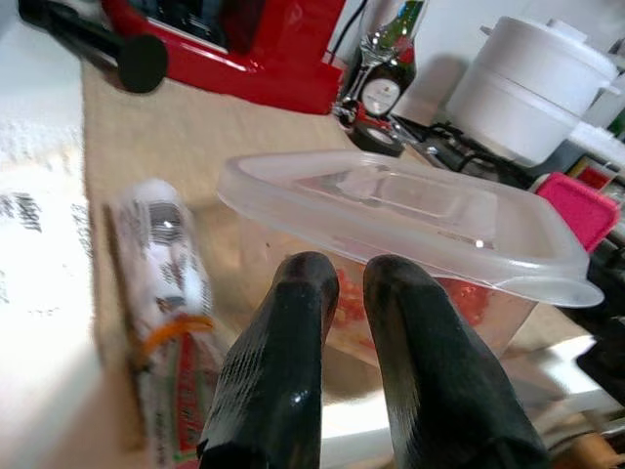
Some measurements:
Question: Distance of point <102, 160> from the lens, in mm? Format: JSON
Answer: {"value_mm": 231}

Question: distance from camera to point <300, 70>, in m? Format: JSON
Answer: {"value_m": 0.432}

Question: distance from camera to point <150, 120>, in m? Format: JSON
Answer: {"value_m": 0.299}

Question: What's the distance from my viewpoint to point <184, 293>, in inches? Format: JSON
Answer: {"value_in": 5.8}

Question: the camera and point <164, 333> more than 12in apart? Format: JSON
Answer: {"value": false}

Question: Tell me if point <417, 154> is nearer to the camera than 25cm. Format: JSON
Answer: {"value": false}

